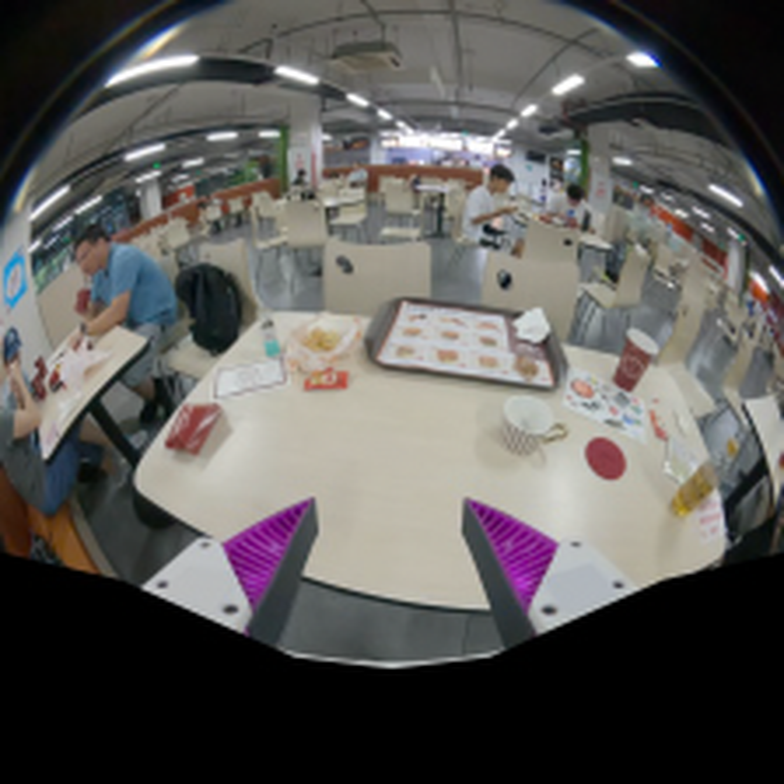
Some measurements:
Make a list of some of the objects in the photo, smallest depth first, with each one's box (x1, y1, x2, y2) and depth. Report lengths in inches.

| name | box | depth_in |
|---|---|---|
| red round coaster | [584, 438, 626, 480] | 16.6 |
| red food box | [164, 402, 220, 455] | 17.2 |
| red paper cup | [612, 329, 658, 392] | 18.5 |
| red food box | [304, 368, 350, 392] | 22.5 |
| food basket | [287, 315, 360, 374] | 23.5 |
| brown serving tray | [364, 298, 567, 392] | 24.2 |
| white crumpled napkin | [514, 308, 550, 343] | 26.6 |
| beige chair | [483, 252, 578, 343] | 33.7 |
| beige chair | [322, 238, 430, 315] | 36.4 |
| black backpack | [175, 262, 242, 357] | 41.4 |
| beige chair | [161, 238, 262, 382] | 46.8 |
| beige chair | [525, 220, 581, 266] | 59.3 |
| beige chair | [581, 245, 651, 336] | 59.7 |
| beige chair | [382, 186, 420, 245] | 130.6 |
| beige chair | [329, 203, 368, 242] | 130.7 |

